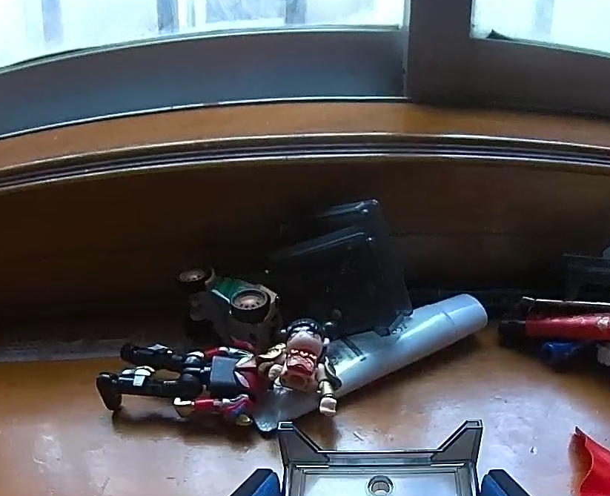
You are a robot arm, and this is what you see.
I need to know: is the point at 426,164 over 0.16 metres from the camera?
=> Yep
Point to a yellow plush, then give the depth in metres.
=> Not in this picture
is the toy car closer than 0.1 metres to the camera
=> Nope
